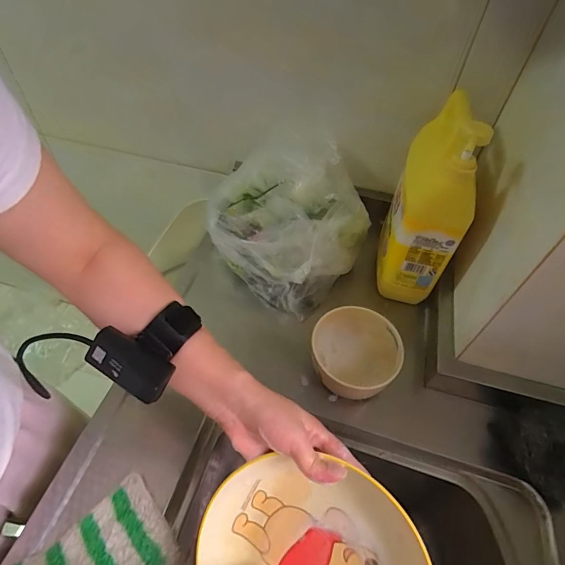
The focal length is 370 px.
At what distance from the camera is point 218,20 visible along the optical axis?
0.55 metres

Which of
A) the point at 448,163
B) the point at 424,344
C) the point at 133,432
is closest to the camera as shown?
the point at 448,163

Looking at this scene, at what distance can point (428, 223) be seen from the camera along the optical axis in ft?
1.46

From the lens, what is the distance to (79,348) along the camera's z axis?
4.382 feet

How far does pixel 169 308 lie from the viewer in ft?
1.13

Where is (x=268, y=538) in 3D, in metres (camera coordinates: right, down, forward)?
(-0.014, 0.244, 0.373)

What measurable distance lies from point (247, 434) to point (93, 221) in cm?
23.3

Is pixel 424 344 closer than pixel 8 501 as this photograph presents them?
No

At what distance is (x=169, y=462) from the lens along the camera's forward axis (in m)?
0.61

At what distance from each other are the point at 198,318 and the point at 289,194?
11.32 inches

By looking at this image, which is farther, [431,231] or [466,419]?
[466,419]

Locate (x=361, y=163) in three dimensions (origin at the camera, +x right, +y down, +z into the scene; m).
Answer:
(0.144, -0.218, 0.660)

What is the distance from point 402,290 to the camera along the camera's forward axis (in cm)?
54.6

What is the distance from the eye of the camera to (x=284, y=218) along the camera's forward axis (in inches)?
20.46

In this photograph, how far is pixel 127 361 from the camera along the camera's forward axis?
302 mm

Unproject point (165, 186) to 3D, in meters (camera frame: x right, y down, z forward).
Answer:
(-0.261, -0.217, 0.809)

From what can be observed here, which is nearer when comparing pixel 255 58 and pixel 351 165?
pixel 255 58

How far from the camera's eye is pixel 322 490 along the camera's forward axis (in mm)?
363

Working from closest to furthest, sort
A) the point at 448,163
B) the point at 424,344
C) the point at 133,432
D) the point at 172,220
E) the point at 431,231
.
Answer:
the point at 448,163 → the point at 431,231 → the point at 424,344 → the point at 133,432 → the point at 172,220

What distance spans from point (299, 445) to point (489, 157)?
468 millimetres

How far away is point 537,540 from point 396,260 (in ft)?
1.12

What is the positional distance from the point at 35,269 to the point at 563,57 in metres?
0.58

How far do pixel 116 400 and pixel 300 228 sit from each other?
32.2 centimetres
